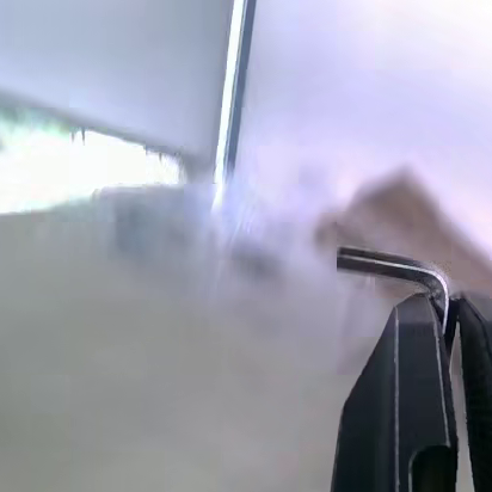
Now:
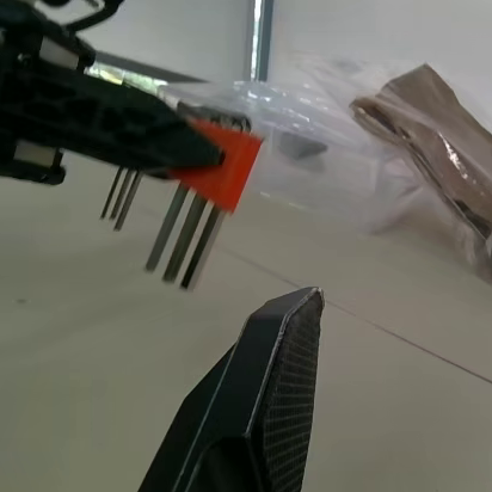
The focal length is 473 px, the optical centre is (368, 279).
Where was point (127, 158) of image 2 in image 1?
moved
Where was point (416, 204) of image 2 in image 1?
hidden
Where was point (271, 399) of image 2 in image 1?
on the gripper
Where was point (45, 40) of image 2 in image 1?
moved
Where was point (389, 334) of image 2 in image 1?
out of view
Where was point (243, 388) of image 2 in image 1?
on the gripper
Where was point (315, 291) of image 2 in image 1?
on the gripper
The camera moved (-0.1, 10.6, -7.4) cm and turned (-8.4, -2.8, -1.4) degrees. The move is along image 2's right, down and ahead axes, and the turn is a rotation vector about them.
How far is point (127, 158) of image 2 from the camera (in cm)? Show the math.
In image 1: it moved, so can't triangulate
Estimated depth ≈ 17.0 cm
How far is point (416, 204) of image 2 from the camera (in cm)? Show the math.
In image 1: hidden, so can't triangulate
Estimated depth ≈ 46.6 cm
